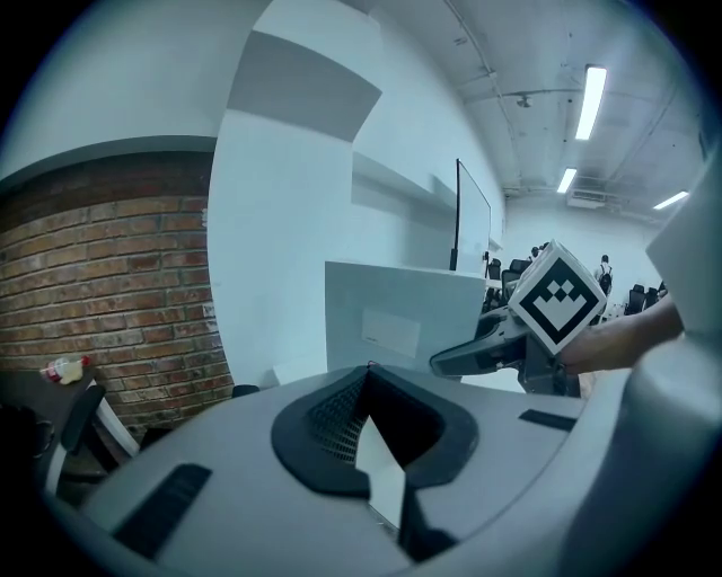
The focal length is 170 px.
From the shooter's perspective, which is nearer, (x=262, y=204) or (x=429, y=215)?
(x=262, y=204)

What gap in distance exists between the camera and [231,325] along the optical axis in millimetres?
369

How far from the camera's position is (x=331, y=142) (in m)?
0.438

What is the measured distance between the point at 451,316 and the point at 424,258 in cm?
116.7

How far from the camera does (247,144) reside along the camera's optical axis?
30.1 cm

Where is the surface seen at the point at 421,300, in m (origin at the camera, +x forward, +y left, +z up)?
(0.202, -0.073, -0.019)

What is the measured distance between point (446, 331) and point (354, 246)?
0.682 meters

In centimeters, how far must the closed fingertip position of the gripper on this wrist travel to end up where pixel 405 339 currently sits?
12.4

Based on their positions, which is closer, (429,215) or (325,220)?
(325,220)

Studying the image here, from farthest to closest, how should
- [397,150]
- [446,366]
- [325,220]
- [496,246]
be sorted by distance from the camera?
[496,246], [397,150], [325,220], [446,366]

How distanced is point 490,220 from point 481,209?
534 millimetres

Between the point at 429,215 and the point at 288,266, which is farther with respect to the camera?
the point at 429,215

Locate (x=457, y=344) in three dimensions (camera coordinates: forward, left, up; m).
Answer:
(0.180, -0.113, -0.070)

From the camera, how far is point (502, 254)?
3.635 m

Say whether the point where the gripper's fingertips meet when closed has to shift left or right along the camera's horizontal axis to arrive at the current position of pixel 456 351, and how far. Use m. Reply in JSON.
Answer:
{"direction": "right", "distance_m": 0.099}

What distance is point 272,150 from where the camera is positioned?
34.4 cm

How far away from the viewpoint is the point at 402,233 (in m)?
1.028

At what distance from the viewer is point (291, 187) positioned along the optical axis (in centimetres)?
40.3

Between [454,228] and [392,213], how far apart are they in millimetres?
978

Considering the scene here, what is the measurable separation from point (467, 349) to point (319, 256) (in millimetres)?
444

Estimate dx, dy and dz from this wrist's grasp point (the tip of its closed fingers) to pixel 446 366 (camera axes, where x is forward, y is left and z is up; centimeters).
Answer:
(6.5, -9.1, -4.2)

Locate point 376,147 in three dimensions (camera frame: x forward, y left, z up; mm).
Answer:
(583, -60, 569)

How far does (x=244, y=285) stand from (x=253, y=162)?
31.1cm

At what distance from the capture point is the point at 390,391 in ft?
0.267

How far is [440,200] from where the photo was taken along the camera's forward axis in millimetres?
999

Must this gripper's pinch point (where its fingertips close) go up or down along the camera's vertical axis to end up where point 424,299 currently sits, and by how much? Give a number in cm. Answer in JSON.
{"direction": "up", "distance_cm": 3.6}

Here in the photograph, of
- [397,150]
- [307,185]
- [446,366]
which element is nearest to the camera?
[446,366]
